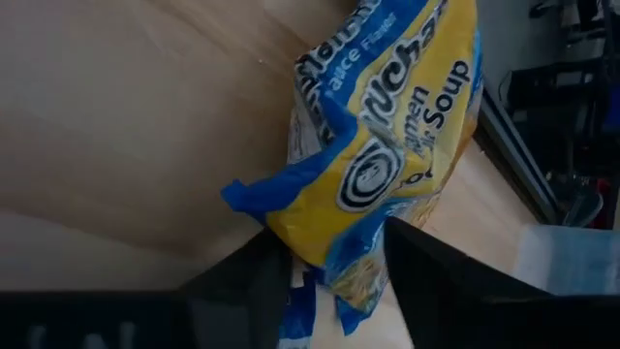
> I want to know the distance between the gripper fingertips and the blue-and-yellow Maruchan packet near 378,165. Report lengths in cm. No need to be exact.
4
